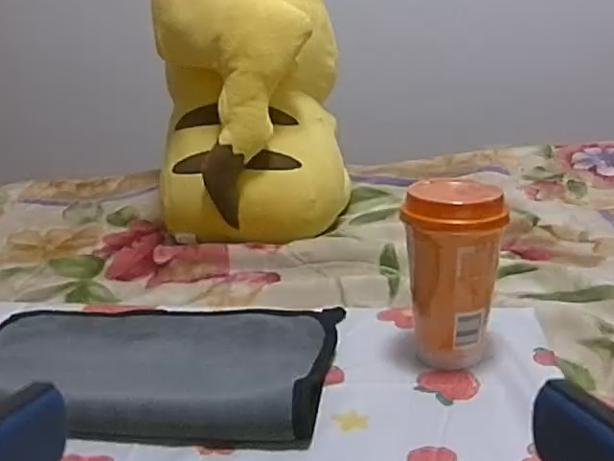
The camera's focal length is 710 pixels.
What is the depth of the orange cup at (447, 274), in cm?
53.7
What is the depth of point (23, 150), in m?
1.957
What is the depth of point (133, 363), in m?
0.540
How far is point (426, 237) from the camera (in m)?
0.506
